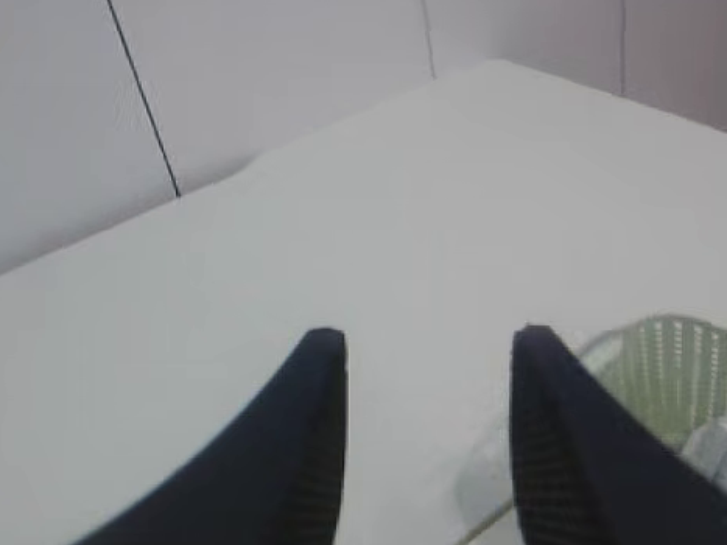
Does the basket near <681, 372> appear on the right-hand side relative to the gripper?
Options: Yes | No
Yes
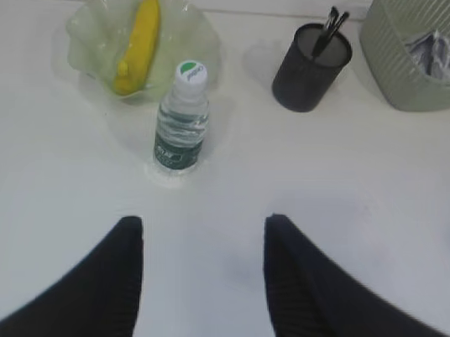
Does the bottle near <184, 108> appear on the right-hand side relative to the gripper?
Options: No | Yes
No
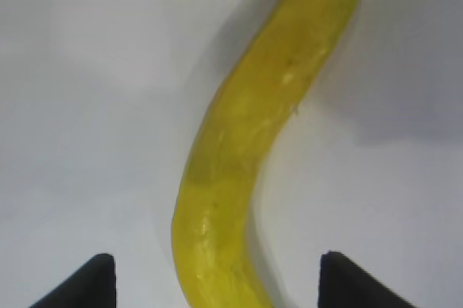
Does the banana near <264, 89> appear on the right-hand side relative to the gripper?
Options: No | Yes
Yes
